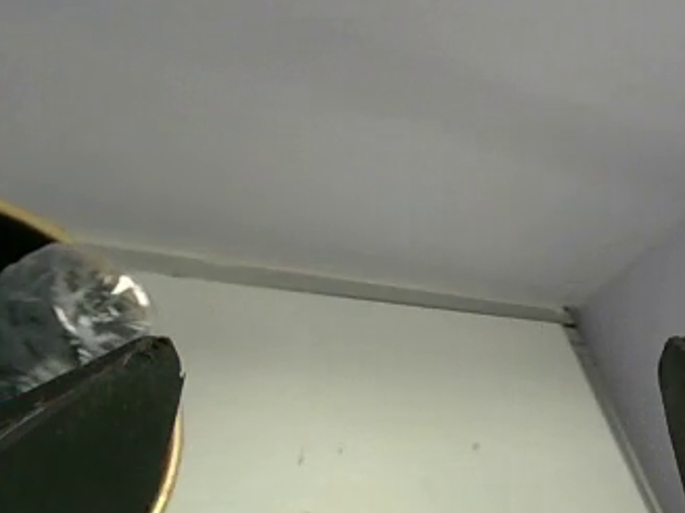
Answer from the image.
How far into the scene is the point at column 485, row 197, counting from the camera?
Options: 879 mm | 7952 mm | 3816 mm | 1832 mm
879 mm

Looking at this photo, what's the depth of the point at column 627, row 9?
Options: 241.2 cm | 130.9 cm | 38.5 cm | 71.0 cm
71.0 cm

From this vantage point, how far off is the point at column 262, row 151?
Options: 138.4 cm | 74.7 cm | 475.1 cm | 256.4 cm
74.7 cm

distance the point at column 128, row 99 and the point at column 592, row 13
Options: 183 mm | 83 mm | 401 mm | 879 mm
401 mm

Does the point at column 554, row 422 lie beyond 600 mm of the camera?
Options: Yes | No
Yes

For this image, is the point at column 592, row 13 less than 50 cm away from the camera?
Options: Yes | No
No

